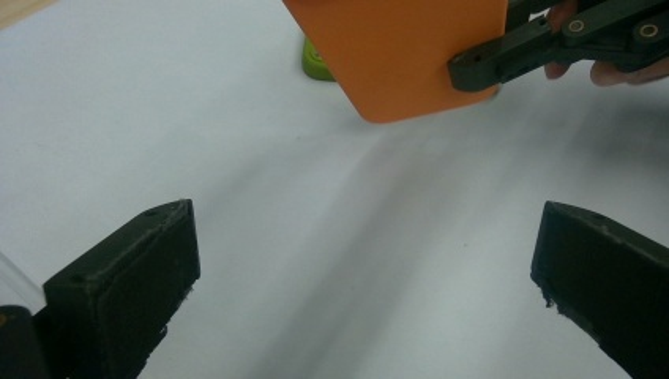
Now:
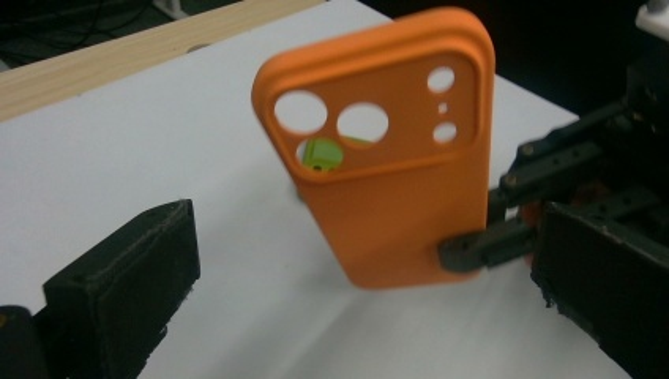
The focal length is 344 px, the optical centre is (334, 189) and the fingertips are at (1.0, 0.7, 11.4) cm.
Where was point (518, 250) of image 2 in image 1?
[537, 58]
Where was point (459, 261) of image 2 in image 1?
[472, 78]
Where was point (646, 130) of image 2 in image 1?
out of view
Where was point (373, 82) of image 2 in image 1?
out of view
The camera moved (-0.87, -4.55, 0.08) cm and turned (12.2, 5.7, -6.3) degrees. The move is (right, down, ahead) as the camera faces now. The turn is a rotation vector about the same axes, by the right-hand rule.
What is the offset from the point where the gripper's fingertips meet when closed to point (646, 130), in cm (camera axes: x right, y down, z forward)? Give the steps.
In image 1: out of view, so can't triangulate
Depth: about 15.8 cm
Right of the camera: about 14.5 cm
Down from the camera: about -2.8 cm
Offset = (right, down, depth) - fingertips = (14.5, -2.8, 15.8) - (1.0, 0.7, 11.4) = (13.5, -3.5, 4.4) cm
Between the fingers? no
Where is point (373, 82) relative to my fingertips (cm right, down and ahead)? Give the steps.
In image 1: out of view, so can't triangulate
Depth: about 9.9 cm
Right of the camera = (x - centre x) * depth / focal length = (373 - 334) * 9.9 / 344 = 1.1 cm
Down from the camera = (y - centre y) * depth / focal length = (82 - 189) * 9.9 / 344 = -3.1 cm
Offset = (right, down, depth) - fingertips = (1.1, -3.1, 9.9) - (1.0, 0.7, 11.4) = (0.1, -3.8, -1.5) cm
Between the fingers? no
